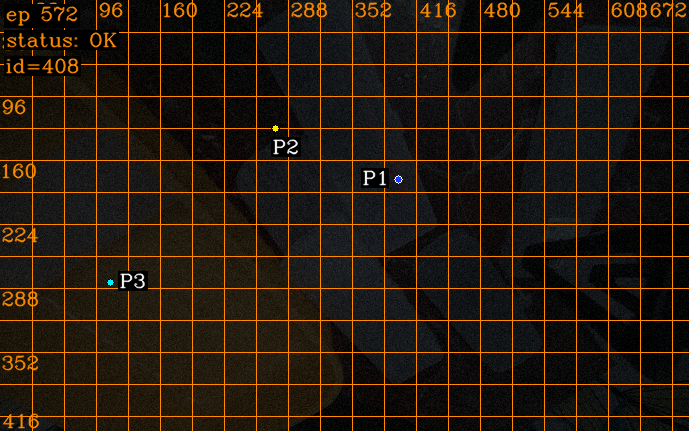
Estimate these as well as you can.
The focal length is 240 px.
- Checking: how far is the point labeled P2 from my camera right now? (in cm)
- Approx. 21.2 cm.
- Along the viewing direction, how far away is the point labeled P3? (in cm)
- Approx. 24.5 cm.
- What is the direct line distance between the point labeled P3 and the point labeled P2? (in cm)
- Approx. 22.6 cm.
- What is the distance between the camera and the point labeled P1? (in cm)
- Approx. 21.2 cm.
